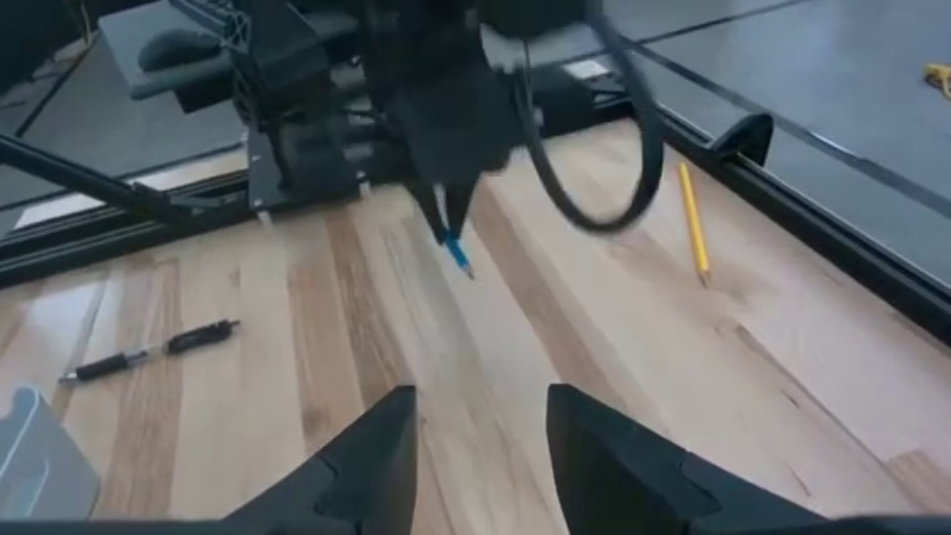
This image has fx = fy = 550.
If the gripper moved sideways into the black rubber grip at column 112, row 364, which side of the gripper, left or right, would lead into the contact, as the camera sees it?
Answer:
left
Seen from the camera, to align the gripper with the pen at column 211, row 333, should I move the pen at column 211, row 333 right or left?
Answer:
right
